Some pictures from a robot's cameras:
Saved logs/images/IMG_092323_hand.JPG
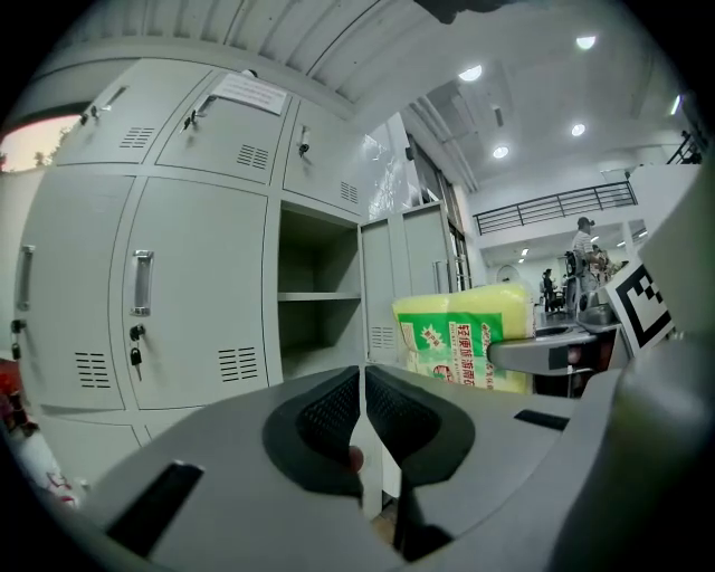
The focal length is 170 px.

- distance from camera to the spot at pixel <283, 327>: 680 mm.
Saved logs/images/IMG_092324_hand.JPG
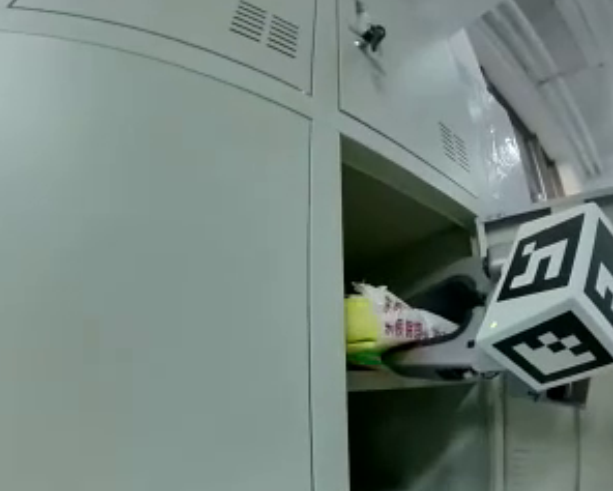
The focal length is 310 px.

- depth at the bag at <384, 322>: 223 mm.
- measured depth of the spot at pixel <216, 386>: 159 mm.
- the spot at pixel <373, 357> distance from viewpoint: 232 mm.
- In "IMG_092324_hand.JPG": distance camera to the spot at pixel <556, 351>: 130 mm.
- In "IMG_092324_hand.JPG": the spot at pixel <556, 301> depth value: 121 mm.
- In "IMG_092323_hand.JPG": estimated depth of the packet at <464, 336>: 158 mm.
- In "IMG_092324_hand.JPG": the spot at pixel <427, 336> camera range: 233 mm.
